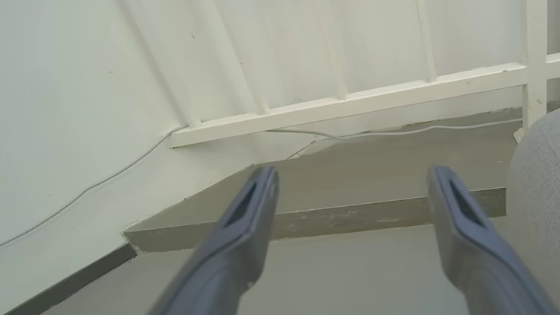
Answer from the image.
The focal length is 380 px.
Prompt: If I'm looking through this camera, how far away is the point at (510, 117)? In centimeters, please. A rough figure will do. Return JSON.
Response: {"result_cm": 83}

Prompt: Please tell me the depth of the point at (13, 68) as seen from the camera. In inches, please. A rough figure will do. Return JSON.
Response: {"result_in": 32}

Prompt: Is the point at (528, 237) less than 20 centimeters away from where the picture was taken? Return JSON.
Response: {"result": false}

